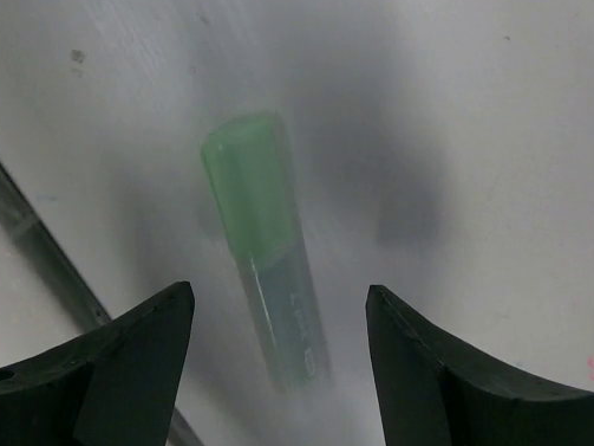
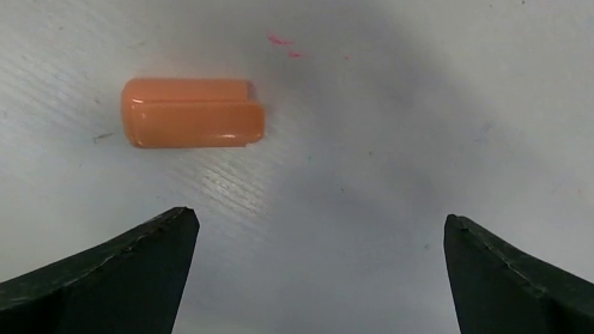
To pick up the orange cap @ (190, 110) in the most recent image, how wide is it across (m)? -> 0.024 meters.
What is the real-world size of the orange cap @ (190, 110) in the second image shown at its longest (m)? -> 0.046 meters.
